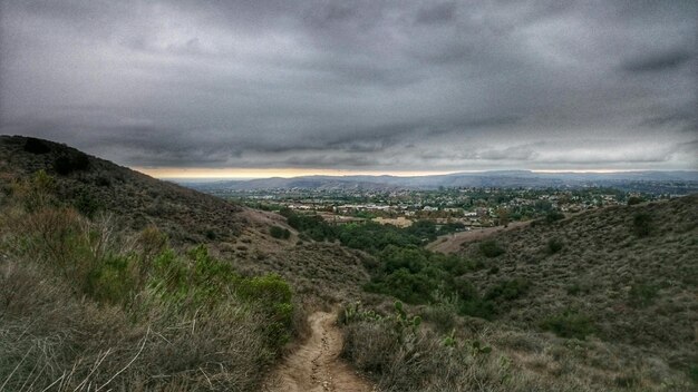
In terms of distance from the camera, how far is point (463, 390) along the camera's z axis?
183 inches

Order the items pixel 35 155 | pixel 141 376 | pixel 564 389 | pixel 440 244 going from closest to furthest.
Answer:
pixel 141 376, pixel 564 389, pixel 35 155, pixel 440 244

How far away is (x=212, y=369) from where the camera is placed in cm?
377

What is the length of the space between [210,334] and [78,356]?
4.08ft

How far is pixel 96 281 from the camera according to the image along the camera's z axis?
14.0 feet

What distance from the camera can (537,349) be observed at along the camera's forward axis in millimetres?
11984

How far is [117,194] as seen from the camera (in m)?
29.2

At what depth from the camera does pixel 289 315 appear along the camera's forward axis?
7883 millimetres

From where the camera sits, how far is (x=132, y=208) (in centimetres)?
2709

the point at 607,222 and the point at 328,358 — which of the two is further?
the point at 607,222

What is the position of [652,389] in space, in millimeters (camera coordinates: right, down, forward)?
(6580, 4189, 8070)

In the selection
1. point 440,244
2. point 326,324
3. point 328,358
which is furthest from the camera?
point 440,244

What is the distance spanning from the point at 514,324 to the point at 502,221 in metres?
49.4

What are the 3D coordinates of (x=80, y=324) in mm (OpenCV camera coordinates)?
(-2369, 1138, 3293)

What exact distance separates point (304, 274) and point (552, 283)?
1575 cm

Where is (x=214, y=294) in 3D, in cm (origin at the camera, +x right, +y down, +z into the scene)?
(-205, 150, 568)

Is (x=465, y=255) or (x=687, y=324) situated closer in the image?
(x=687, y=324)

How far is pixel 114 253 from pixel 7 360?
9.26 feet

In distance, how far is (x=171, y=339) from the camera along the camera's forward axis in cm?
378

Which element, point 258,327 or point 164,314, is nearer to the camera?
point 164,314

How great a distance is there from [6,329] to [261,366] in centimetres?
328

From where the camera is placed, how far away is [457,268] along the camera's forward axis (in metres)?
32.7

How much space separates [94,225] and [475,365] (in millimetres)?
6329
